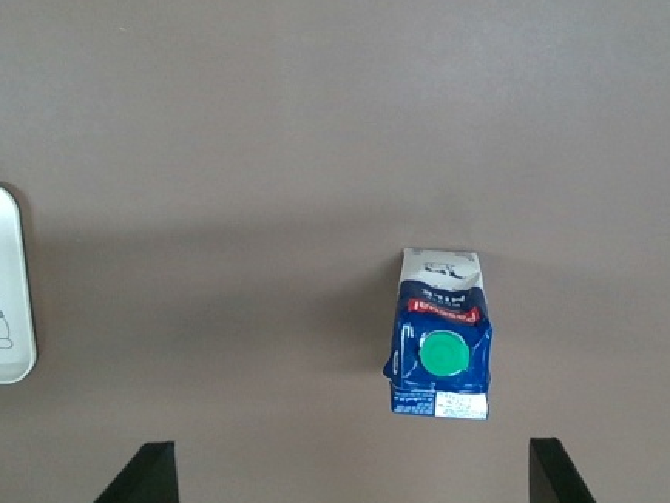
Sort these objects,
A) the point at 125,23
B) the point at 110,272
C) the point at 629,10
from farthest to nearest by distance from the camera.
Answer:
the point at 110,272 > the point at 125,23 > the point at 629,10

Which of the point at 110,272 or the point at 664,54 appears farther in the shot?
the point at 110,272

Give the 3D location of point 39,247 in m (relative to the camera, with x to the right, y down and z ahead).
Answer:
(-0.310, -0.005, 0.659)

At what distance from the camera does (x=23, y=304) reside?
66.9 cm

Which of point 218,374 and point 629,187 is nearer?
point 629,187

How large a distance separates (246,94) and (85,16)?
173 mm

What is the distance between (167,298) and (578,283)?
42.9 centimetres

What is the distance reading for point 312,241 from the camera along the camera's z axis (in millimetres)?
619

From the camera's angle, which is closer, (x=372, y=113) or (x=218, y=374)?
(x=372, y=113)

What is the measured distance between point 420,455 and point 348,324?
6.69 inches

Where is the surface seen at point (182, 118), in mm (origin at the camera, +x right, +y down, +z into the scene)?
(-151, -134, 609)

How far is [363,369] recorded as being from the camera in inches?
25.31

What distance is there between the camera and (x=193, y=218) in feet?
2.07

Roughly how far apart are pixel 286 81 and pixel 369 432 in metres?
0.38

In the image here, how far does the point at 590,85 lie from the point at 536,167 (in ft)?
0.30

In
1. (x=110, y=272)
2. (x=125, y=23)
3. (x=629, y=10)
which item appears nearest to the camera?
(x=629, y=10)

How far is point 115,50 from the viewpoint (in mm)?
602

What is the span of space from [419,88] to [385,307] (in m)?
0.23

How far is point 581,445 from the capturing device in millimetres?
631

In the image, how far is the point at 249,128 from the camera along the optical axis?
0.60 metres

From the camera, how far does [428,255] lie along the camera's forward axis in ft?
1.88

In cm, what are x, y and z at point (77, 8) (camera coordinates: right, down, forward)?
(-25.0, -23.8, 59.8)

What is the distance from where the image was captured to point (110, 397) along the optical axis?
687mm
